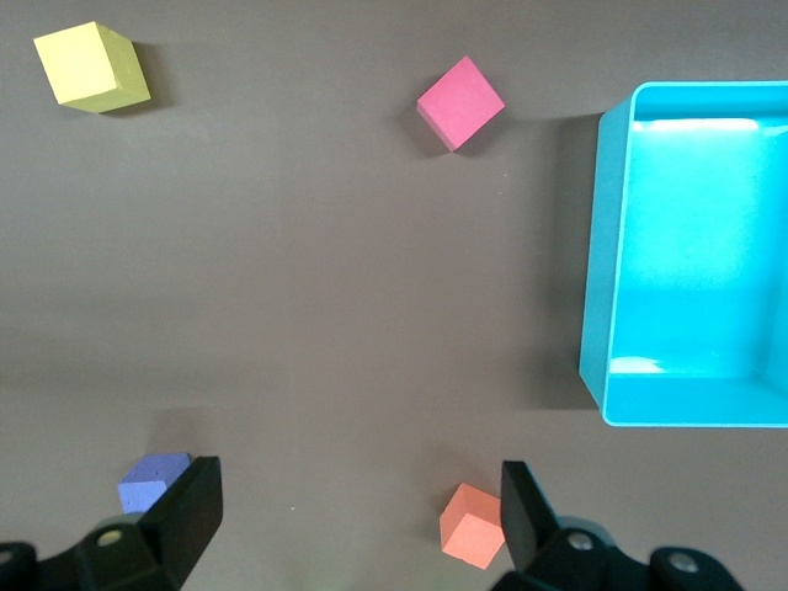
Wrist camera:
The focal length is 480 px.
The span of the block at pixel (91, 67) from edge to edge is 0.085 metres.
